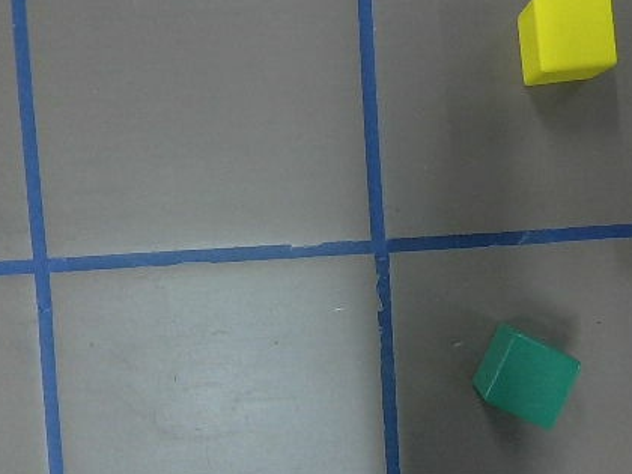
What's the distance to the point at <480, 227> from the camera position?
About 48.9 cm.

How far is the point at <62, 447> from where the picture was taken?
About 51.0 cm.

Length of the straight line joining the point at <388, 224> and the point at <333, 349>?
About 9.8 cm.

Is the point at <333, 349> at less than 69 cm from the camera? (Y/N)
Y.

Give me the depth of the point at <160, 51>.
About 49.6 cm.

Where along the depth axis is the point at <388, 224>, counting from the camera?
About 49.2 cm.

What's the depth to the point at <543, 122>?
About 48.4 cm.

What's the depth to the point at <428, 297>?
About 49.3 cm.

